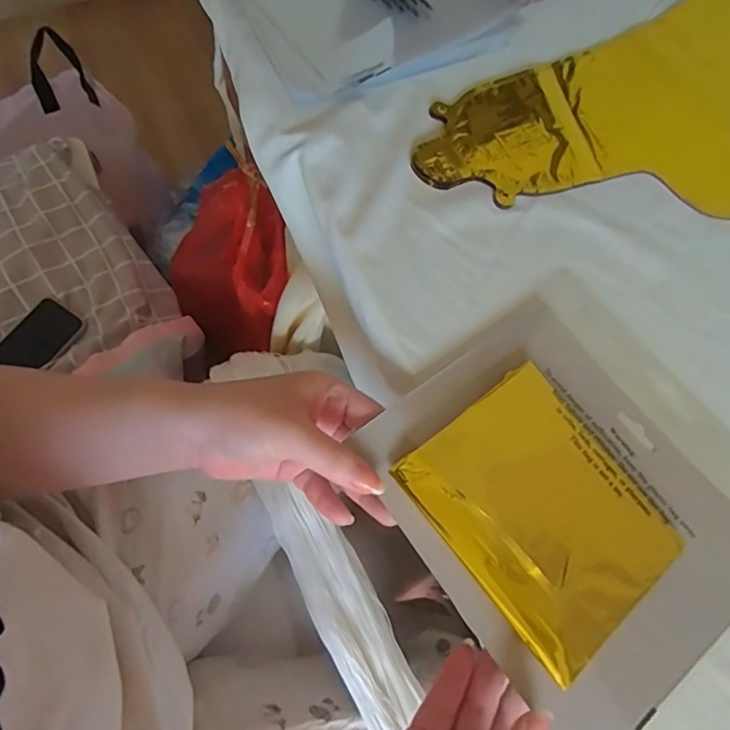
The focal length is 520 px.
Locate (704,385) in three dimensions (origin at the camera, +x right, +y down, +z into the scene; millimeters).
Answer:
(215, 11, 354)

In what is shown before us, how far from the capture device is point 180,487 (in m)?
0.476

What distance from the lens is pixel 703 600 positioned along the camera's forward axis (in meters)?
0.304

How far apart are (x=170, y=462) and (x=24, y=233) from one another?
55.0 centimetres

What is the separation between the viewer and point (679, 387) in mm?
351

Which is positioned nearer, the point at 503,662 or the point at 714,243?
the point at 503,662

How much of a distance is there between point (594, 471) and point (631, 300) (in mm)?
127

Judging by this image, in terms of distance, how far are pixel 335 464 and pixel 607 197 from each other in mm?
288

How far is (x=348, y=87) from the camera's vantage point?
39.9cm

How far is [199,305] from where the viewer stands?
0.742 m

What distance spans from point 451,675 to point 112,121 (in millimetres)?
1123

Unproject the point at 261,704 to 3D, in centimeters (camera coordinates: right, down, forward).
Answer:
(-8.9, 28.2, 46.1)

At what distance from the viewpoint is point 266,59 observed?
41.1 cm

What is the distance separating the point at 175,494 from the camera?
1.553 ft

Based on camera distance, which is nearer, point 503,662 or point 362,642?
point 503,662

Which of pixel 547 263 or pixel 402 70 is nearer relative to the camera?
pixel 547 263

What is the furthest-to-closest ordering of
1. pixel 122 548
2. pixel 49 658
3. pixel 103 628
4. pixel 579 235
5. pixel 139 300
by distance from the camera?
pixel 139 300, pixel 122 548, pixel 579 235, pixel 103 628, pixel 49 658

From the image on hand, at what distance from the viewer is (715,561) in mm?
313

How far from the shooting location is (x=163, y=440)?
31.9cm

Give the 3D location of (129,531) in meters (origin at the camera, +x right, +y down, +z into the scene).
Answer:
(-0.204, 0.141, 0.451)

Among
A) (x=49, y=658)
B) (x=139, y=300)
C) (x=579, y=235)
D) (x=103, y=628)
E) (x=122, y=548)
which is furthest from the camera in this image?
(x=139, y=300)

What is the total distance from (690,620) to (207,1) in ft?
1.908
